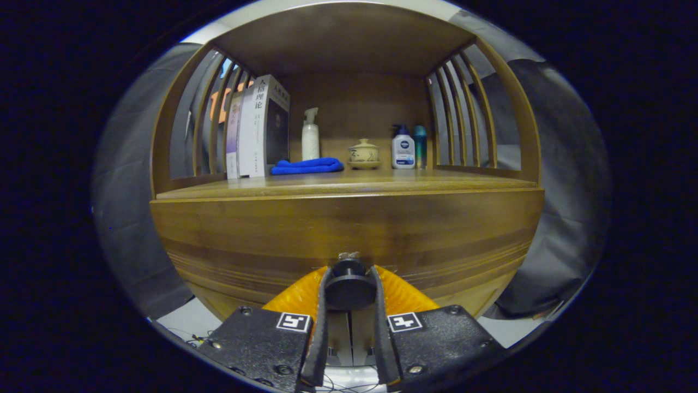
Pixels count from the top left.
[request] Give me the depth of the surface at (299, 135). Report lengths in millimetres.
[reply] 491 mm
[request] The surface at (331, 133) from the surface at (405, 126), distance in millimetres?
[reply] 232 mm
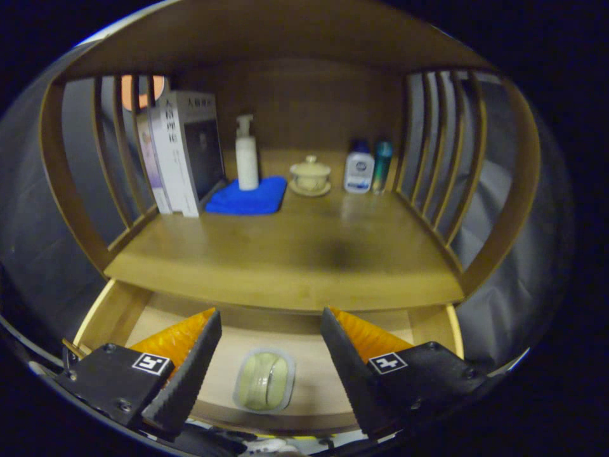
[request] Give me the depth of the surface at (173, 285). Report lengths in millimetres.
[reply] 201 mm
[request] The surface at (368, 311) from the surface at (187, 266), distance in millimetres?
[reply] 230 mm
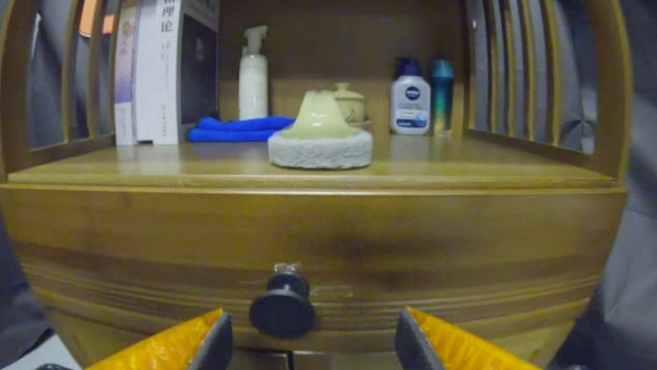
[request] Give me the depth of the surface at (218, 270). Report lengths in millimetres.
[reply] 187 mm
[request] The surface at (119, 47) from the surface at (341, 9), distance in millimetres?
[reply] 370 mm
